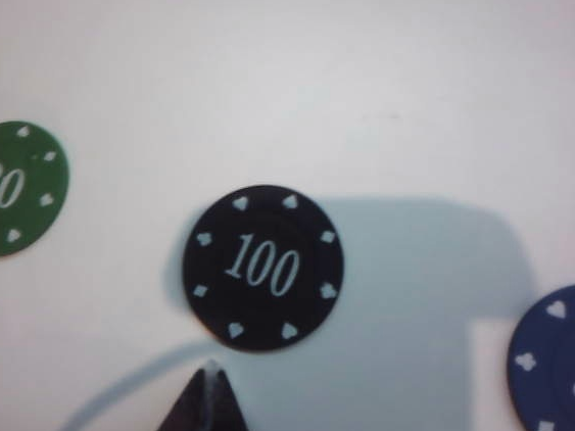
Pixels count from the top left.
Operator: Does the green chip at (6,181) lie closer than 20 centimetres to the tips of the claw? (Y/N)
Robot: Y
